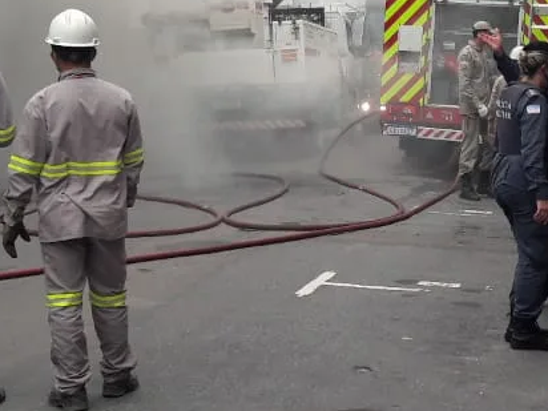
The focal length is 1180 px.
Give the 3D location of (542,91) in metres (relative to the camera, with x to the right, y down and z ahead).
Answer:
(1.45, -0.61, 6.24)

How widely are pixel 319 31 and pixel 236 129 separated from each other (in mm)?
3226

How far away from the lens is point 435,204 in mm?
11909

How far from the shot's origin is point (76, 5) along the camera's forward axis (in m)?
15.3

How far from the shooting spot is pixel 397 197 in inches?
495

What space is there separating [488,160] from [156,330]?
6.94 metres

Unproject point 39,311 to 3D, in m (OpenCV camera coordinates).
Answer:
(-1.35, 0.61, 7.12)

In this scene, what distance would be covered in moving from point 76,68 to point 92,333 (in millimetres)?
1789

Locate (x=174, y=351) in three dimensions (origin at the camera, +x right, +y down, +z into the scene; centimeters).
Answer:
(-49, 74, 618)

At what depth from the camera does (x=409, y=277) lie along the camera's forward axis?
8.22 m

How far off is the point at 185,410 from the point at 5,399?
0.82m

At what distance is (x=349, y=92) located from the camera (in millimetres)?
20322

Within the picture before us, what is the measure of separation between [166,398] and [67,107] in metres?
1.35

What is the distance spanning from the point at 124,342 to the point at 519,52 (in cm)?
293

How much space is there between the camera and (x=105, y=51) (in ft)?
53.0

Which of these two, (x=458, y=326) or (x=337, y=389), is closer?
(x=337, y=389)

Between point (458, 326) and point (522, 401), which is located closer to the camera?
point (522, 401)

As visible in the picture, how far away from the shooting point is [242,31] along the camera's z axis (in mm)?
16459

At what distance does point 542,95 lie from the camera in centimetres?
620

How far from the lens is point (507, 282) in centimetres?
808
